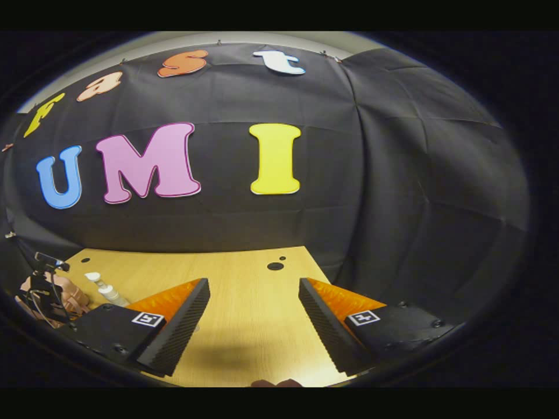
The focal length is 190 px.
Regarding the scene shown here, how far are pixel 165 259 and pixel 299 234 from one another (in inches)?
22.74

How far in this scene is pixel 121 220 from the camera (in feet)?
1.671

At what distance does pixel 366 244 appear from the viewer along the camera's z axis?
0.797 m

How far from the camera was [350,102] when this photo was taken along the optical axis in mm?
659

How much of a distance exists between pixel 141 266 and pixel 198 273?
261 mm

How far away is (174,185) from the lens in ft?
1.802

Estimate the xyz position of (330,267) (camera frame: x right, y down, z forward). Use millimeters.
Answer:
(281, 348, 917)

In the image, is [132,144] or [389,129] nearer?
[132,144]

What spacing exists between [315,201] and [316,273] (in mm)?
321

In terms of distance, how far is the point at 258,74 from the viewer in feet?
1.685

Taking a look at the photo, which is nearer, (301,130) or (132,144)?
(132,144)

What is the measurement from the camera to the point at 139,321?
2.09 inches

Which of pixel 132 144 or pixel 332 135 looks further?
pixel 332 135

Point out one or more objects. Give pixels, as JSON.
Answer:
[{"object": "suitcase", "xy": [66, 295]}]

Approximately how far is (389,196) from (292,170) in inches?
17.87

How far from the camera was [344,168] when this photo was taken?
74.0 cm

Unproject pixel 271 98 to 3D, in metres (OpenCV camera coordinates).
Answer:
(-0.010, -0.461, 0.559)

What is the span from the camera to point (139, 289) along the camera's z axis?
1.339 feet
